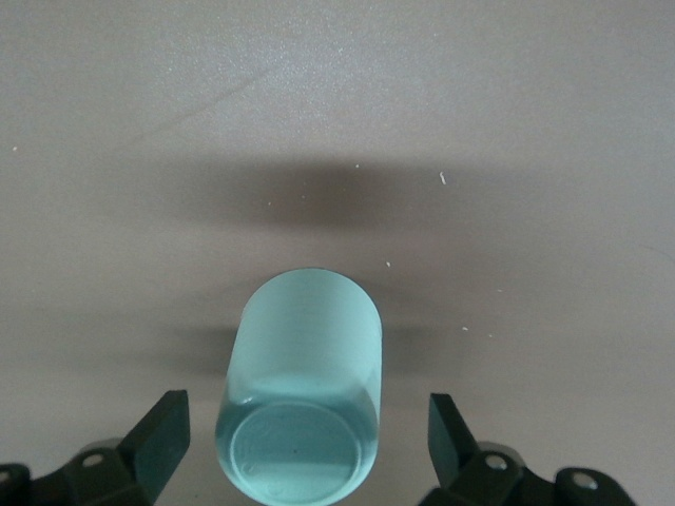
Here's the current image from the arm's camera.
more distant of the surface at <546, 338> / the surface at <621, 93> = the surface at <546, 338>
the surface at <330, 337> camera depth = 15.9 cm
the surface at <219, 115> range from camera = 18.2 cm
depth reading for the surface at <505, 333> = 21.4 cm
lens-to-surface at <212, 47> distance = 17.4 cm
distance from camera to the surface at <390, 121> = 18.3 cm
